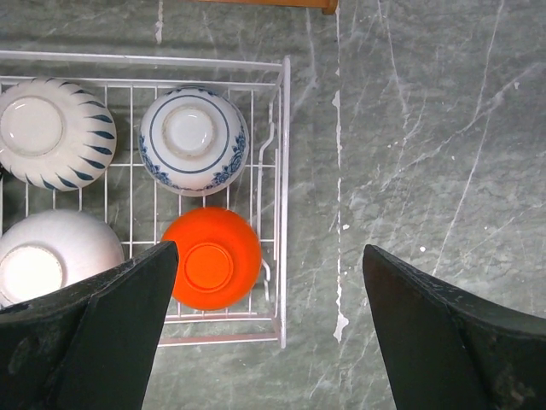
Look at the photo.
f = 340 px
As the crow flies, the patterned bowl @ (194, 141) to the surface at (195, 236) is 9.0 cm.
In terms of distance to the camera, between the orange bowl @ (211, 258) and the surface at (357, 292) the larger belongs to the surface at (357, 292).
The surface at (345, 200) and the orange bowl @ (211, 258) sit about 20.2 cm from each other.
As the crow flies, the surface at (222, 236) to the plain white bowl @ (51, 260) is 15.0 cm.
